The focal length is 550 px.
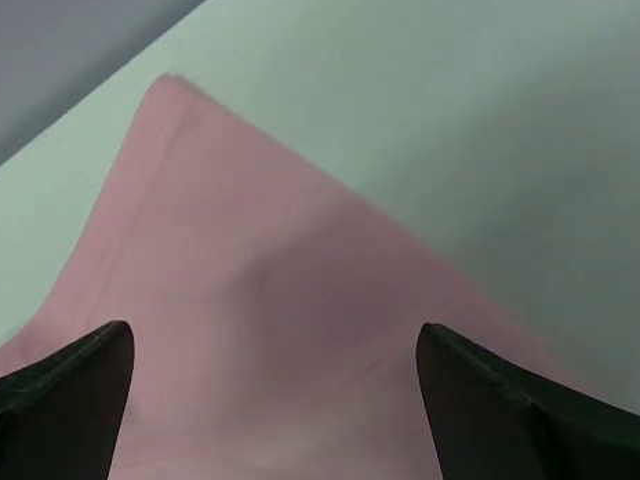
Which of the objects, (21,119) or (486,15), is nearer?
(486,15)

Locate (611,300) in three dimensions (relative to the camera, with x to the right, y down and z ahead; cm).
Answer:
(8.6, 1.8, 16.7)

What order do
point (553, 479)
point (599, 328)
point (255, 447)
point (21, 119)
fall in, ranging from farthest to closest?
point (21, 119)
point (255, 447)
point (599, 328)
point (553, 479)

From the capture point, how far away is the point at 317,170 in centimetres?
18.8

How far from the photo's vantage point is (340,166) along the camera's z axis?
0.612 ft

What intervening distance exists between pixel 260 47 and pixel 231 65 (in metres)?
0.01

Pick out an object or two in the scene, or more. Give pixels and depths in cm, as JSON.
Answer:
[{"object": "cloth", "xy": [277, 344], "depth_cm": 18.9}]

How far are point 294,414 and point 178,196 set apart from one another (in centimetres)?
8.9

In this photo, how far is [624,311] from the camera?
0.545 feet

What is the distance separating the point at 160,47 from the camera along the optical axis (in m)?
0.20

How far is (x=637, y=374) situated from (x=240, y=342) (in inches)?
4.90

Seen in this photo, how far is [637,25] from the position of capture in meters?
0.17

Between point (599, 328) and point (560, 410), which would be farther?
point (599, 328)

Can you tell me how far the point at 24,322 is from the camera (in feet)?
0.70

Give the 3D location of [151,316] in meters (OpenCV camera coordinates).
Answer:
(-0.064, 0.029, 0.200)

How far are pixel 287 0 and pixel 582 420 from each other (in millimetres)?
166

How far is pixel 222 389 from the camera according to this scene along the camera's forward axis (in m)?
0.19

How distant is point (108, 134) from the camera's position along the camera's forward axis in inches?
8.19
